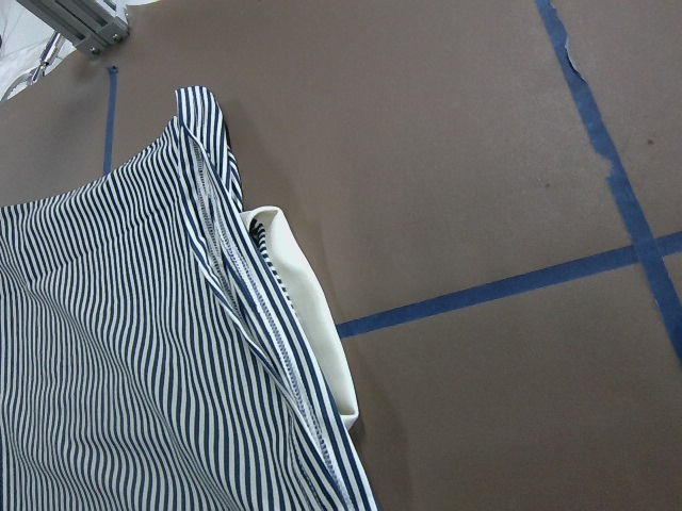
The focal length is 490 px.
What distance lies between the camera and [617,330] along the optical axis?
0.24m

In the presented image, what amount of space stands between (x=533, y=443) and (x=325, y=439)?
0.11 meters

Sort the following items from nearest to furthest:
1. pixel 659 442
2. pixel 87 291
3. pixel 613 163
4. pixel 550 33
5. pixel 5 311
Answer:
pixel 659 442
pixel 613 163
pixel 550 33
pixel 87 291
pixel 5 311

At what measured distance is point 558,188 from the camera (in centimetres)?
27.8

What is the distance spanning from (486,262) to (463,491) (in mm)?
122

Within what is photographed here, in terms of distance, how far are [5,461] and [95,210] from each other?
0.22 metres

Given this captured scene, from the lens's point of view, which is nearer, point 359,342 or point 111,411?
point 359,342

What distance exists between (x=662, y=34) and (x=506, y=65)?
8.6 centimetres

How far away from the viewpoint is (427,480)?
10.25 inches

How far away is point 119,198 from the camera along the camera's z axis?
440 millimetres

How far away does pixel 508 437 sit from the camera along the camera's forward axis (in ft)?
0.82

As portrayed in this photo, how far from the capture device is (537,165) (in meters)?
0.29

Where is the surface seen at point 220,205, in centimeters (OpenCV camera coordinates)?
(-8.8, -3.4, 35.4)

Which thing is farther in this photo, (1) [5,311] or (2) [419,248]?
(1) [5,311]

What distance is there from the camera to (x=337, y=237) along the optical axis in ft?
1.10

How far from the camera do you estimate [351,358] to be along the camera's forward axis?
0.993 feet

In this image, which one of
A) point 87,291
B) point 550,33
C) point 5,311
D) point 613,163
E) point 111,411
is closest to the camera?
point 613,163

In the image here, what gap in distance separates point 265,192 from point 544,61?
0.21 m

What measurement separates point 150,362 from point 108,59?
361 millimetres

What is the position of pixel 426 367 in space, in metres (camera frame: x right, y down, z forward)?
(0.048, 0.065, 0.279)

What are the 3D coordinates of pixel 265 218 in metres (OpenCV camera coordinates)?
(-0.055, -0.025, 0.354)

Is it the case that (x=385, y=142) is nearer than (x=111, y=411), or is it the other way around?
(x=385, y=142)

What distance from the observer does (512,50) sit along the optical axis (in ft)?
1.05
